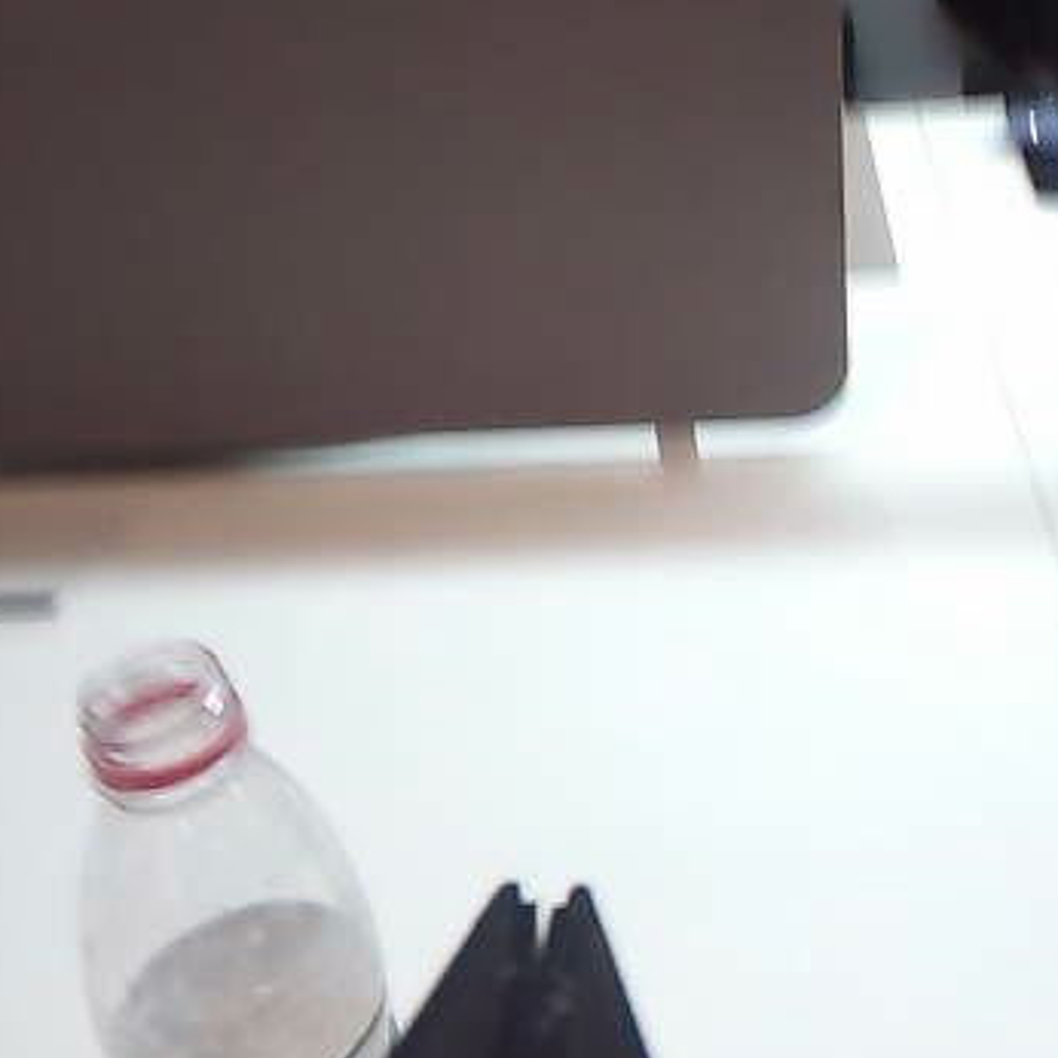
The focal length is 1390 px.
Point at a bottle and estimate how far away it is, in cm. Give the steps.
Location: (224, 921)
Edges: (80, 915), (355, 879)
Size in the image = sqrt((355 - 80)^2 + (915 - 879)^2) = 277 px
Real size ≈ 6.0 cm
Distance from the camera = focal length * real size / size in the image = 1390 * 6.0 / 277 = 30.1 cm
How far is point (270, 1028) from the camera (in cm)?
31.1
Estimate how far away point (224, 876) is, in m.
0.306
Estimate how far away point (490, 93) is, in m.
0.702
